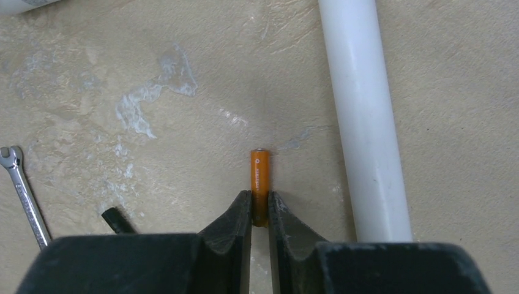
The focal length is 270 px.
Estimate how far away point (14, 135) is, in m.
0.175
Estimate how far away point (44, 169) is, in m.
0.173
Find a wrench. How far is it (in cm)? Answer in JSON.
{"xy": [11, 156], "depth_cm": 17.3}
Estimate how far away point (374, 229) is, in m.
0.127
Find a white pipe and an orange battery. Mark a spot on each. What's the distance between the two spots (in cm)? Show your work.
White pipe: at (348, 15), depth ≈ 12.2 cm
Orange battery: at (260, 165), depth ≈ 14.5 cm
Gap across the image ≈ 8.1 cm
Depth gap = 14.5 - 12.2 = 2.3 cm
Total distance = √(gap across the image² + depth gap²) = √(8.1² + 2.3²) = 8.4 cm
